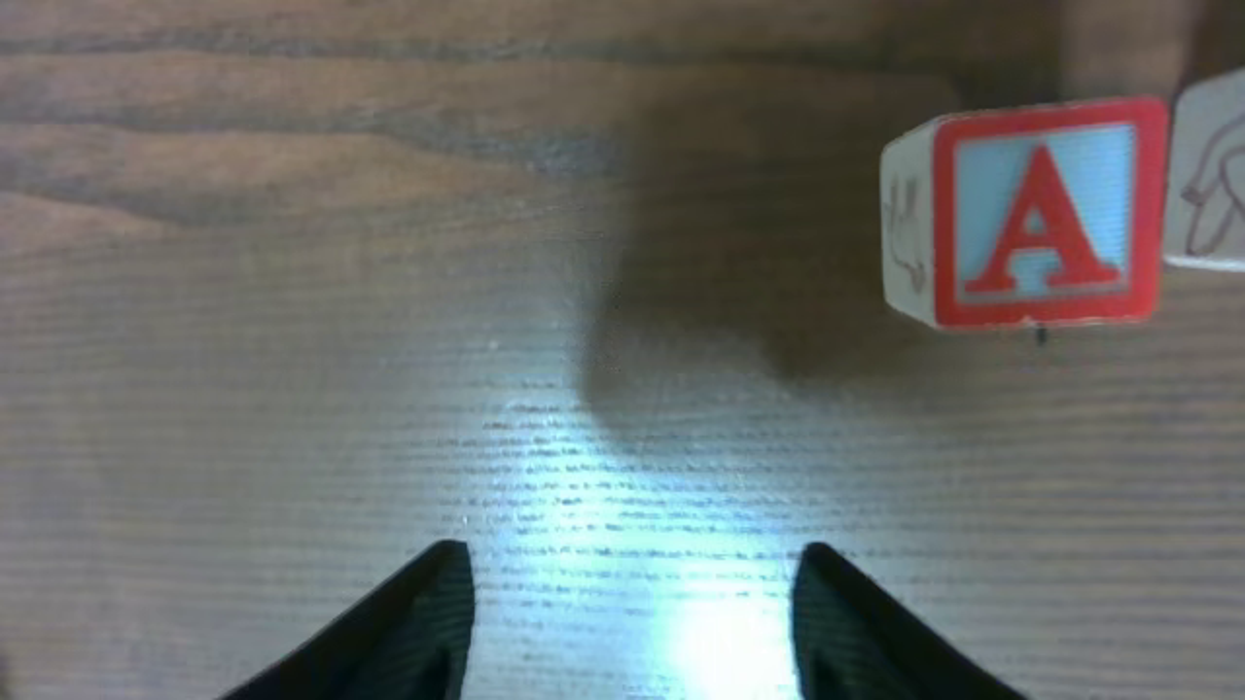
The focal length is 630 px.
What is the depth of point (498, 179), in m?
0.128
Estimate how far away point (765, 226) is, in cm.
12.2
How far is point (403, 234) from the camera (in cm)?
13.3
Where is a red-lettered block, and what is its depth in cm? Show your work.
Position in the image: (1022, 187)
Edge pixels: (1022, 109), (1028, 325)
Apparent span = √((1028 - 1022)² + (325 - 109)²) = 216 px
Physical span ≈ 3.0 cm
Distance from the camera = focal length · physical span / apparent span = 630 · 3.0 / 216 = 8.8 cm
